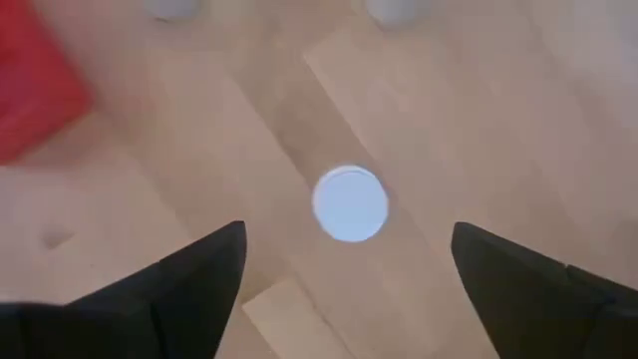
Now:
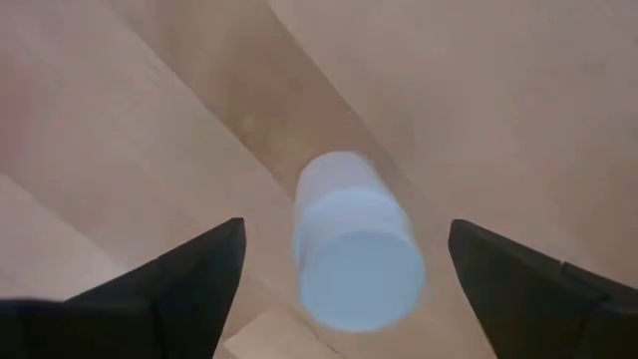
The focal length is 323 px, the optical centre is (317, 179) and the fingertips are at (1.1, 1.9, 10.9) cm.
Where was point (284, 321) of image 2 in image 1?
[292, 290]
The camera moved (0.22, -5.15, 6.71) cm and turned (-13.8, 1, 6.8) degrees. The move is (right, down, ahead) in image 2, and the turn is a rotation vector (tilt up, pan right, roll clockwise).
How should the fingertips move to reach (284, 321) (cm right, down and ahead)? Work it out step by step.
In image 1: (292, 290)
Lens distortion: small
With the camera's turn undone = (292, 290) rotated by (13.8, -1, -6.8) degrees = (296, 211)
Parallax in y = 211 − 321 = -110 px
Pixels from centre = 211 − 179 = 32 px
Depth = (focal length × move down − pixels from centre × move ahead) / parallax = (323 × (-5.15) − 32 × 6.71) / (-110) = (-1663.45 − 214.72) / (-110) = -1878.17 / (-110) = 17.1 cm
Right of the camera = (x − centre x) × depth / focal length = (284 − 317) × 17.1 / 323 = -1.7 cm
Down from the camera = (y − centre y) × depth / focal length = (321 − 179) × 17.1 / 323 = 7.5 cm
From the fingertips = (right, down, depth) − fingertips = (-1.7, 7.5, 17.1) − (1.1, 1.9, 10.9) = (-2.8, 5.6, 6.2) cm
Between the fingers? no
